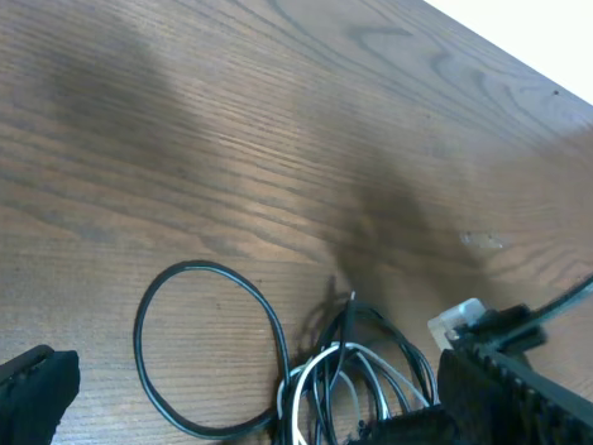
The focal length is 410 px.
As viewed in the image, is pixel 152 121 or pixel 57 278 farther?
pixel 152 121

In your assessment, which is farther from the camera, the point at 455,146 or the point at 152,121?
the point at 455,146

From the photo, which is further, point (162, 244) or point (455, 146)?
point (455, 146)

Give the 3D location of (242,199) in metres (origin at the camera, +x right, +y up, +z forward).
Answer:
(-0.042, 0.018, 0.311)

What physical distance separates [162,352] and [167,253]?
6.3 centimetres

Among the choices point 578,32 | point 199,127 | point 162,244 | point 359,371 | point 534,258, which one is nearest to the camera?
point 162,244

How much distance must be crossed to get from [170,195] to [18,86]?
4.40 inches

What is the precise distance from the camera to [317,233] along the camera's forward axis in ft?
1.144

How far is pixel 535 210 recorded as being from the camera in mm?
587

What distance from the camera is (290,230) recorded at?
1.089 feet

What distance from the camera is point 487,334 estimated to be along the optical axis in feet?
0.728

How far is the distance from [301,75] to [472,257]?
0.275 meters

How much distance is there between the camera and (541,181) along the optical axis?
620 millimetres

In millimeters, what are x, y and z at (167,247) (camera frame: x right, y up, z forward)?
(-87, -16, 268)

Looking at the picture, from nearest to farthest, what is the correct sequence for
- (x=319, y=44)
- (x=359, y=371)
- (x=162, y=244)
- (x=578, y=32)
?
1. (x=162, y=244)
2. (x=359, y=371)
3. (x=319, y=44)
4. (x=578, y=32)

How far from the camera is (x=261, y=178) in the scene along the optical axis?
1.067 feet

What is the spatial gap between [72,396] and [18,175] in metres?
0.179

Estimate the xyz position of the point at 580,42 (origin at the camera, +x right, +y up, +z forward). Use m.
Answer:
(0.424, 0.270, 0.651)

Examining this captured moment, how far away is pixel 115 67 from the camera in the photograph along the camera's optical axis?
10.71 inches

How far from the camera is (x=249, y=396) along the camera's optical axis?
0.282 metres

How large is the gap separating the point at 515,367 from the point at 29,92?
0.277 metres

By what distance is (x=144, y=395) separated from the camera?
0.788ft

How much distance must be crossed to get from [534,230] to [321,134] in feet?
1.193
